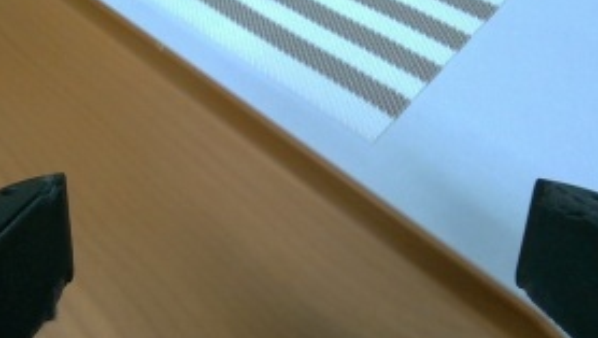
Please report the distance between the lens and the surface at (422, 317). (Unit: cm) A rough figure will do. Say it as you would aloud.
fourteen centimetres

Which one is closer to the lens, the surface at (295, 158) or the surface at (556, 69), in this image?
the surface at (295, 158)

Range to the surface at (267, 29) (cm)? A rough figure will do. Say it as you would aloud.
twenty-one centimetres

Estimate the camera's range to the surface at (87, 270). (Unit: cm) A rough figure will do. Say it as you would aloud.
fifteen centimetres

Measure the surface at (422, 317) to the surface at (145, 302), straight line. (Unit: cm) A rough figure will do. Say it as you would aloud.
nine centimetres

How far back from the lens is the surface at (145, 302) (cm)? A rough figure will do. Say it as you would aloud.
fifteen centimetres

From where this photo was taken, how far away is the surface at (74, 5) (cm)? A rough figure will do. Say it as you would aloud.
twenty-two centimetres

